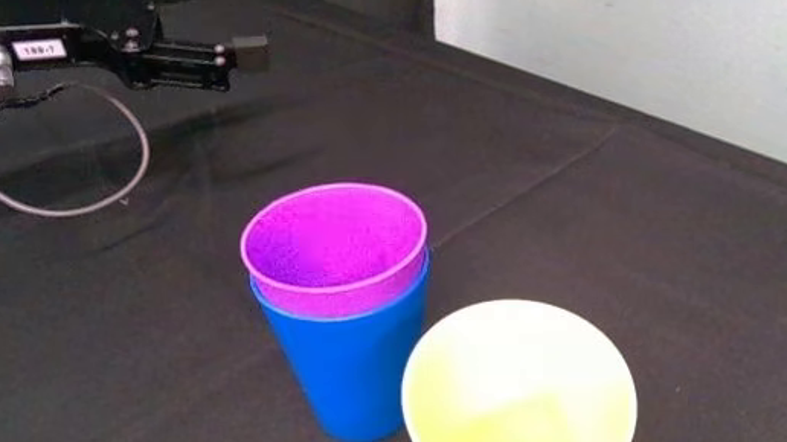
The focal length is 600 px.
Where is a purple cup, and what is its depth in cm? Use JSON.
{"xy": [336, 241], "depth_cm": 24.1}
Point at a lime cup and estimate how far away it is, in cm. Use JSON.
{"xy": [516, 432], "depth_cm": 18.6}
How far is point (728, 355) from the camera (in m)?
0.29
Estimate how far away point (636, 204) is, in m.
0.39
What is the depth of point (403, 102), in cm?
51.4
